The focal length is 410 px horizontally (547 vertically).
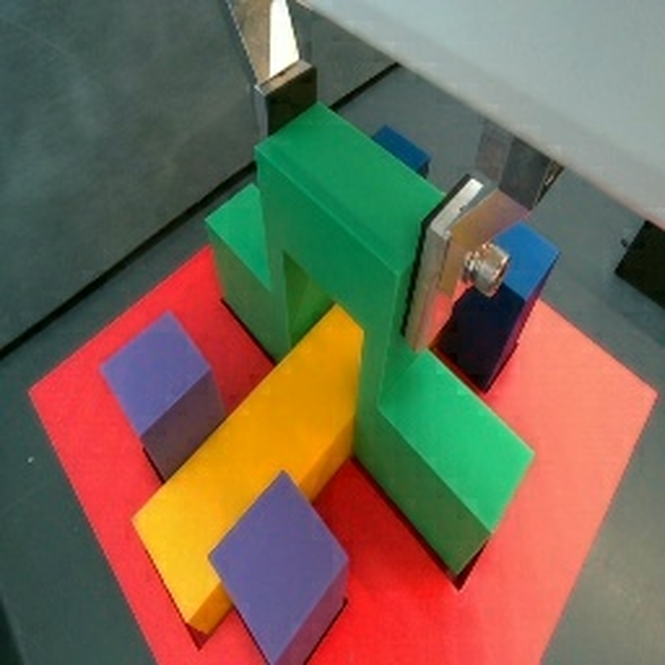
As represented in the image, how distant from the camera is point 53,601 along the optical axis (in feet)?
0.698

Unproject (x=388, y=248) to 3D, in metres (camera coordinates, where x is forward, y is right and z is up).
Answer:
(0.114, 0.018, 0.018)

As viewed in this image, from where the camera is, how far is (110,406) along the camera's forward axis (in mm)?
203

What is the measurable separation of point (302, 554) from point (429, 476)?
0.053 metres

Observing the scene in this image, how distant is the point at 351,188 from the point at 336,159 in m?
0.012

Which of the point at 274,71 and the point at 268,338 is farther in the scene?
the point at 268,338

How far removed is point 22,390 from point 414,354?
0.264 metres

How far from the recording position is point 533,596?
0.537 feet

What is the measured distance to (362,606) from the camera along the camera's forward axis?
0.533 feet

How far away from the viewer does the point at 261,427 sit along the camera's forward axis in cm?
16.7

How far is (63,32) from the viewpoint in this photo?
0.289 meters

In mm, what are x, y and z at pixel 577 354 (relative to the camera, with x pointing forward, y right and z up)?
(217, 136, -8)

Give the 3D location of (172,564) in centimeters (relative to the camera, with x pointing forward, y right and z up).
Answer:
(14.2, -5.3, -6.1)

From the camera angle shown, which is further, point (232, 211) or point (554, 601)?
point (232, 211)

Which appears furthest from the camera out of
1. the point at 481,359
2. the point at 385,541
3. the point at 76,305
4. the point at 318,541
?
the point at 76,305

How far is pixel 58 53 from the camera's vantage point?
0.945 ft

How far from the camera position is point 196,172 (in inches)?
13.50

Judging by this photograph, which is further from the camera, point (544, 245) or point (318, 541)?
point (544, 245)

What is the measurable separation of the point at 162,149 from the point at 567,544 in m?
0.335

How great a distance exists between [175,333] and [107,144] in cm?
21.6

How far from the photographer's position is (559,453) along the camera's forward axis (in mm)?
192

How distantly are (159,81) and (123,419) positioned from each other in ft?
0.738

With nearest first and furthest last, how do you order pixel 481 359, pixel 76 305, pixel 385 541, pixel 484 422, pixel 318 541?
pixel 318 541 < pixel 484 422 < pixel 385 541 < pixel 481 359 < pixel 76 305
